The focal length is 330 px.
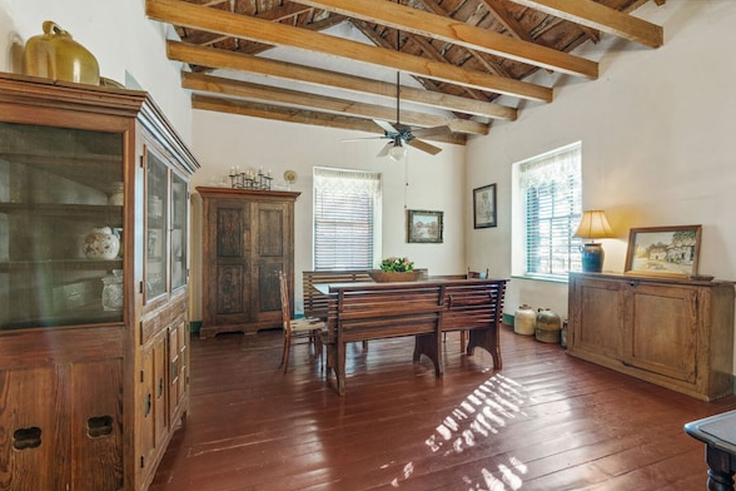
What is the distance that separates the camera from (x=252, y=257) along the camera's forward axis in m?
4.45

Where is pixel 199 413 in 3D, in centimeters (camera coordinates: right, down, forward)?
(-121, 122, 240)

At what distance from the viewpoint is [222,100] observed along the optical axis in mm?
4870

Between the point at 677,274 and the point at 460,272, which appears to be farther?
the point at 460,272

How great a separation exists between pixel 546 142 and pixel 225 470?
4.94 metres

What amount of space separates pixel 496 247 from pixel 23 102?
211 inches

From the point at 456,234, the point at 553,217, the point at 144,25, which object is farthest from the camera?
the point at 456,234

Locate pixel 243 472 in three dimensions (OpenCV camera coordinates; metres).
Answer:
(-0.66, 1.21, 1.77)

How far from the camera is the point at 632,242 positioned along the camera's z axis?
336 cm

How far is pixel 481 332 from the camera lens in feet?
11.3

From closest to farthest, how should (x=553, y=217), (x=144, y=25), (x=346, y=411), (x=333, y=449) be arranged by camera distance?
1. (x=333, y=449)
2. (x=346, y=411)
3. (x=144, y=25)
4. (x=553, y=217)

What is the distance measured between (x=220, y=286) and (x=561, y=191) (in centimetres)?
468

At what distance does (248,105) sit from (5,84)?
13.5 ft

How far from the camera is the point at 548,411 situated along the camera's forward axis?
2377 mm

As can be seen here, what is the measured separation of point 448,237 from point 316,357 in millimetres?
3461

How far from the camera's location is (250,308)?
4.46 metres

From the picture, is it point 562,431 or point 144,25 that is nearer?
point 562,431

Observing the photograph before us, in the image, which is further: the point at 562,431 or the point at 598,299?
the point at 598,299

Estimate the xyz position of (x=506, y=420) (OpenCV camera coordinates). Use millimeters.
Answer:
(962, 1212, 2265)

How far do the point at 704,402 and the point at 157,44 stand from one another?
5664 millimetres

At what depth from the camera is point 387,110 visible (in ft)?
17.2

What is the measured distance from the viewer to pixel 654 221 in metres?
3.26

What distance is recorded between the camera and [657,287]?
2.86 meters
